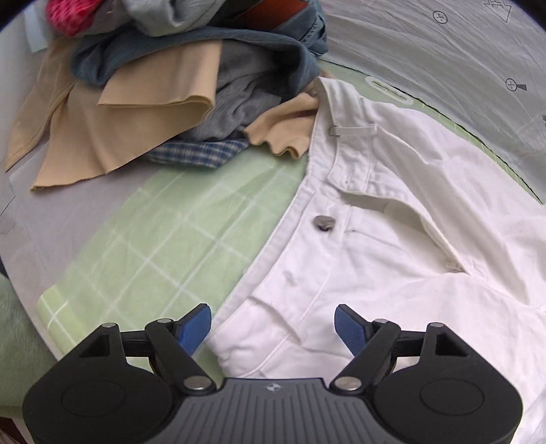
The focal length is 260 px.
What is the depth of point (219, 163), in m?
0.222
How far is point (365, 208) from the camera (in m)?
0.220
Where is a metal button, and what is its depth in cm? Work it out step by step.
Pixel: (323, 222)
Edges: (313, 221), (334, 225)
Span in pixels = sqrt((334 - 313)^2 + (225 - 221)^2) = 21 px
Physical span: about 1.7 cm
Distance = focal length * physical span / span in pixels = 260 * 1.7 / 21 = 21.0 cm
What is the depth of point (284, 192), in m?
0.225
